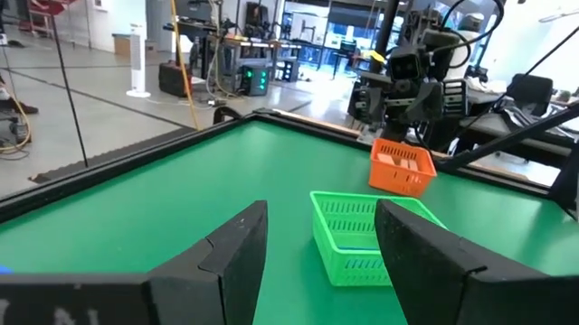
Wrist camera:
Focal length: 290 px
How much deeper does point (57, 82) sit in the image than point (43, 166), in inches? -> 65.1 inches
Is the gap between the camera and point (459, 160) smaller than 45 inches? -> yep
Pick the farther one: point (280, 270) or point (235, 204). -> point (235, 204)
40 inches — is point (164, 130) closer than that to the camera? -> nope
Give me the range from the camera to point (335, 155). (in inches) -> 25.6 inches
